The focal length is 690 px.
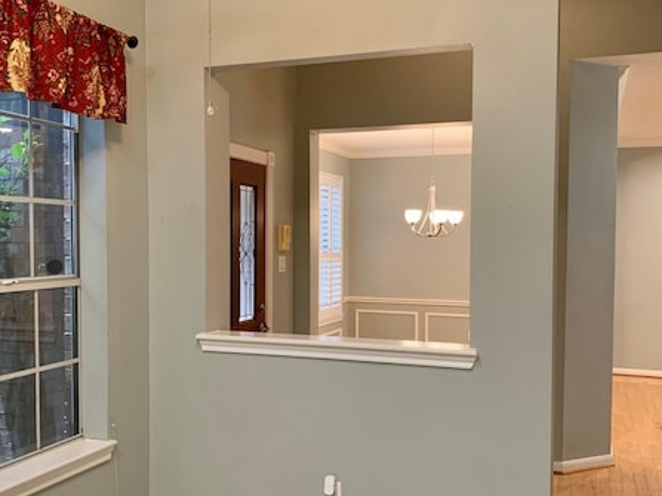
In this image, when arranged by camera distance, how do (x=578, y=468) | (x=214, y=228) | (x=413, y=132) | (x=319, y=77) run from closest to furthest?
(x=214, y=228) → (x=578, y=468) → (x=319, y=77) → (x=413, y=132)

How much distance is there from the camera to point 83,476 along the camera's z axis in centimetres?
280

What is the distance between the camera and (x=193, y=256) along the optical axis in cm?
317

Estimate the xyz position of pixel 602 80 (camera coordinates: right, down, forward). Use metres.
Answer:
(1.71, -1.05, 4.44)

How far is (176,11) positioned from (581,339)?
312 cm

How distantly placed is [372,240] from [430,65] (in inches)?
131

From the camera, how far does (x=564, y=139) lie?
14.4 feet

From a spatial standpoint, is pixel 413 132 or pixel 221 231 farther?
pixel 413 132

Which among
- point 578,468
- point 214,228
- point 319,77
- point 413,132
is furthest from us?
point 413,132

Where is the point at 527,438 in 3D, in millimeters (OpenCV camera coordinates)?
(765, 743, 2669)

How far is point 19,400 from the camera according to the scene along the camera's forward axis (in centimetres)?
265

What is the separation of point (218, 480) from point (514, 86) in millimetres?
2126

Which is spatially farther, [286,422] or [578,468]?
[578,468]

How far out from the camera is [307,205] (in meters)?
5.25

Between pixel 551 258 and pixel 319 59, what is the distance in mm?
1266

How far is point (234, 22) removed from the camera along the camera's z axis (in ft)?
10.1

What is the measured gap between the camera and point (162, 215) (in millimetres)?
3222

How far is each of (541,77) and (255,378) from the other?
1718 mm

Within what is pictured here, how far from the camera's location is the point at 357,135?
6.79 m

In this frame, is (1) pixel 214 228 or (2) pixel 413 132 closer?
(1) pixel 214 228

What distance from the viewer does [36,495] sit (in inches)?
100

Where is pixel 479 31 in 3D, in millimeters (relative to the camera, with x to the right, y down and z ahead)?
(574, -838, 2730)

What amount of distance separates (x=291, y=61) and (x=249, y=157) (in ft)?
5.44
